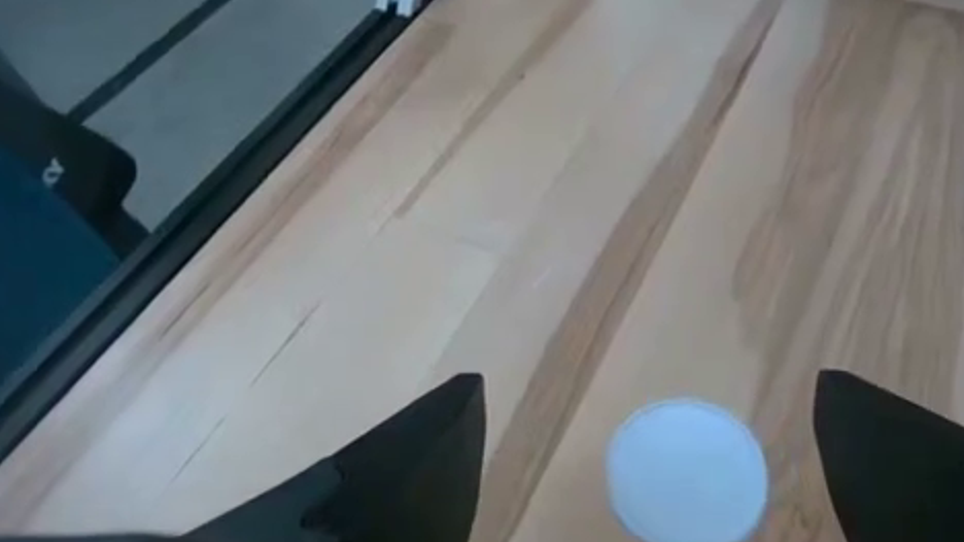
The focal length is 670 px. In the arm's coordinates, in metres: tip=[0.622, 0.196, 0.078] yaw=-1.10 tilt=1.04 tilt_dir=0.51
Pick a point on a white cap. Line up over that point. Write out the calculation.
White cap: pixel (684, 462)
Spot straight below the gripper: (632, 413)
Offset right in the picture ~ 0.008 m
Offset up in the picture ~ -0.009 m
Picture right, in the arm's axes = (cos(yaw), sin(yaw)) = (cos(-1.10), sin(-1.10)) = (0.454, -0.891)
Picture up, in the arm's axes = (-sin(yaw), cos(yaw)) = (0.891, 0.454)
Move = offset right * picture right + offset up * picture up = 0.008 * (0.454, -0.891) + (-0.009) * (0.891, 0.454) = (-0.004, -0.011) m
New position = tip + move = (0.622, 0.196) + (-0.004, -0.011) = (0.618, 0.185) m
Length of the move = sqrt((-0.004)**2 + (-0.011)**2) = 0.012 m
Lined up already (within 0.02 m)? 0.012 < 0.02, so yes
